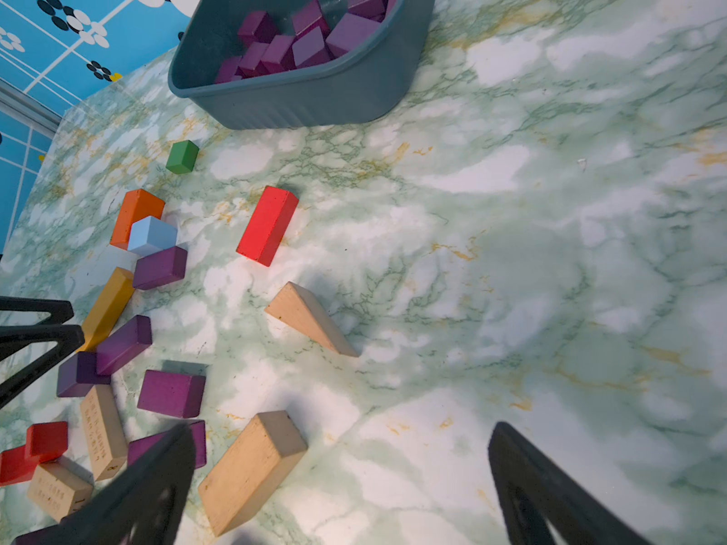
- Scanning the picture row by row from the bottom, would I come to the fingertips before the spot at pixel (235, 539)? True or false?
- False
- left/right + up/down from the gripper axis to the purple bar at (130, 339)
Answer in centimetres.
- 19.0cm to the left; 9.4cm down
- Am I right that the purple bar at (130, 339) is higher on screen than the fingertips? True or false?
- True
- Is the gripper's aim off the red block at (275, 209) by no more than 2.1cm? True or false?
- False
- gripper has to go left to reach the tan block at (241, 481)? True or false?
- True
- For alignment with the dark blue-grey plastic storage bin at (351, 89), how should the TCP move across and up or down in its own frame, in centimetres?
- 1.0cm to the right; 9.6cm up
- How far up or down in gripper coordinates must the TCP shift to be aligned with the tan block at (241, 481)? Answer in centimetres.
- 9.0cm down
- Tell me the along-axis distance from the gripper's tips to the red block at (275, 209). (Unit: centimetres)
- About 17.7cm
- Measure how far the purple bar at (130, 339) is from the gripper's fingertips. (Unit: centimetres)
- About 26.5cm
